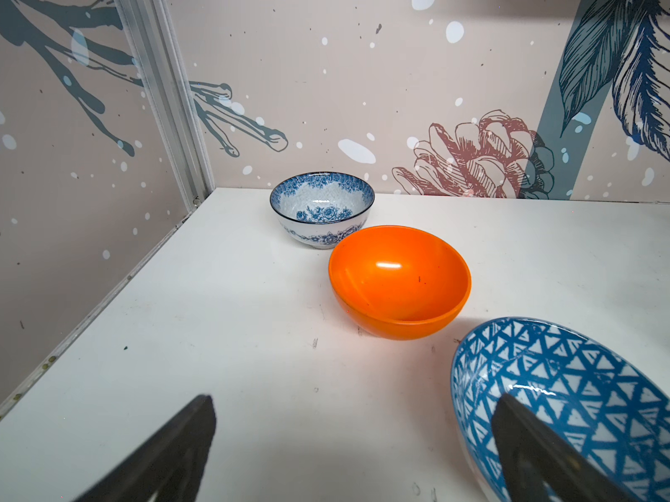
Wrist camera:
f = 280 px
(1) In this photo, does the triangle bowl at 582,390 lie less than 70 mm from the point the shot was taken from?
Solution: No.
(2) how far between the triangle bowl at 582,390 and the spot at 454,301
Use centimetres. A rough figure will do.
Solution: Around 9 cm, point to point.
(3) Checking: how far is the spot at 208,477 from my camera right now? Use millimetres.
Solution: Roughly 173 mm from the viewpoint.
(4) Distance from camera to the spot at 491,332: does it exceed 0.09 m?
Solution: Yes.
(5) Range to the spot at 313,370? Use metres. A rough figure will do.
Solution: Estimated at 0.22 m.
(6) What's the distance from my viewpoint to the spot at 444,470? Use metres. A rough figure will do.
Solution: Maybe 0.17 m.
